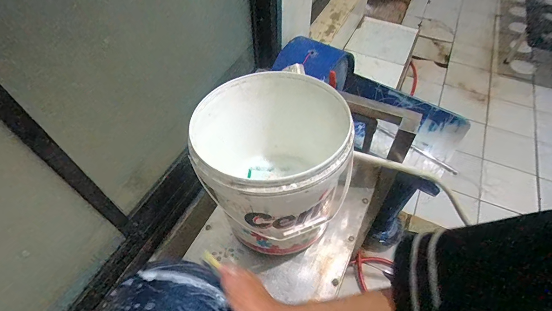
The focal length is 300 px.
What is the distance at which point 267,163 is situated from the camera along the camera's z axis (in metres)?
0.820

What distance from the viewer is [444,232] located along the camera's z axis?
0.361m

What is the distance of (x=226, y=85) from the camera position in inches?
26.27

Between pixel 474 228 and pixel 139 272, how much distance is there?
19.47 inches

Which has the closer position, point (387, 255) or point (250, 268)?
point (250, 268)

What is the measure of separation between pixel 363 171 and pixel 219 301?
1.730ft

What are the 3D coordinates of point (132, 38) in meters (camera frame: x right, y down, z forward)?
(-0.425, -0.345, 0.889)

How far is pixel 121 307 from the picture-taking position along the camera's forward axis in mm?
439

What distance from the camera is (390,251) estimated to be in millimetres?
1419

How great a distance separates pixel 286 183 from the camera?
476 mm

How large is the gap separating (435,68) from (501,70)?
0.418 meters

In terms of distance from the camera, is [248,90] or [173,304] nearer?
[173,304]

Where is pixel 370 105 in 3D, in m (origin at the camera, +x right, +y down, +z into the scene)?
(0.232, -0.123, 0.738)

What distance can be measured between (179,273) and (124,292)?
0.292 feet

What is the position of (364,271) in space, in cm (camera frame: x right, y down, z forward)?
(41.2, 54.1, 140.3)

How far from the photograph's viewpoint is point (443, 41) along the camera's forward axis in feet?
8.144

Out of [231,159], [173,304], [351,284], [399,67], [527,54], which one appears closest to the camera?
[173,304]

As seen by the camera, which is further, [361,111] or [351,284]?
[351,284]

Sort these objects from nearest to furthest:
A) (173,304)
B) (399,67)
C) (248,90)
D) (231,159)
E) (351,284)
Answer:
1. (173,304)
2. (248,90)
3. (231,159)
4. (351,284)
5. (399,67)

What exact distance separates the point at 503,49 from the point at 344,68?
6.123 ft

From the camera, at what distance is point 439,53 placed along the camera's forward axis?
93.59 inches

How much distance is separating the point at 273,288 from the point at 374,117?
1.575ft

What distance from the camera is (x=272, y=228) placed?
1.971ft
